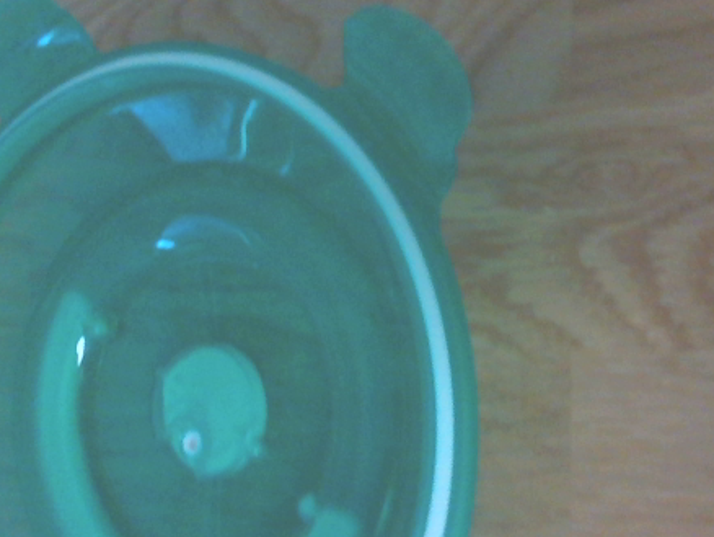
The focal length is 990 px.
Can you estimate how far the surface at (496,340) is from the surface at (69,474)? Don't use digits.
one hundred twenty-four millimetres

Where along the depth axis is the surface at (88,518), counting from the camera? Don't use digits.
two hundred sixty-one millimetres

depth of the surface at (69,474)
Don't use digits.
two hundred sixty-five millimetres

